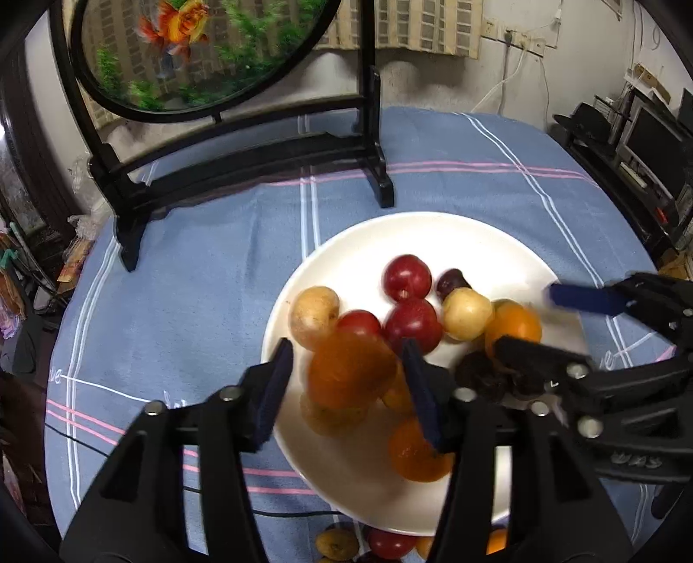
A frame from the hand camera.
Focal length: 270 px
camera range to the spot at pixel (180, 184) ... 28 cm
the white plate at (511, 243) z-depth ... 21 cm
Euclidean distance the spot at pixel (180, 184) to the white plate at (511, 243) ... 39 cm
